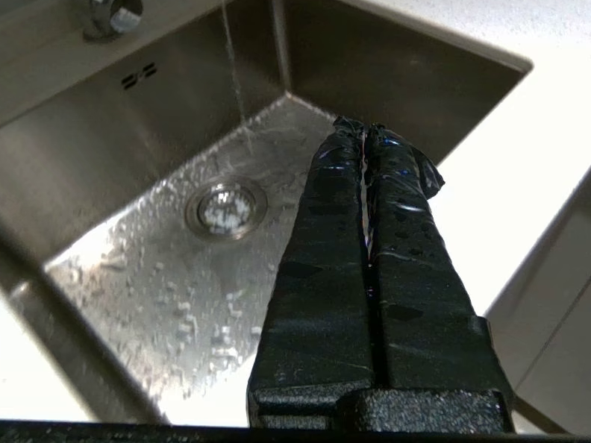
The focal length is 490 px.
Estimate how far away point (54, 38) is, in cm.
59.8
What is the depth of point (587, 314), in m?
0.66
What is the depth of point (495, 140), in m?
0.43
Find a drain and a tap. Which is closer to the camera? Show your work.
Drain: pixel (226, 206), depth ≈ 67.9 cm
Tap: pixel (110, 7), depth ≈ 49.6 cm
Depths: 49.6 < 67.9
Closer: tap
